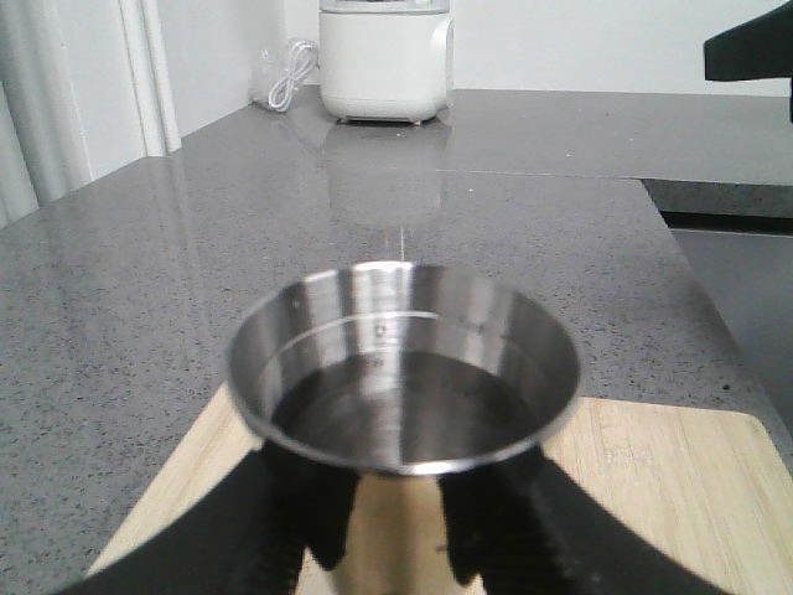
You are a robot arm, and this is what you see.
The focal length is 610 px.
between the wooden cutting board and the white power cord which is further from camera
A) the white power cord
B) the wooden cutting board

A)

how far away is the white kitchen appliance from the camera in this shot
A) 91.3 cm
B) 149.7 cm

A)

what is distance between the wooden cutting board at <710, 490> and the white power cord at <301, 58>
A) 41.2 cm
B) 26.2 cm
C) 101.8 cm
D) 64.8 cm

C)

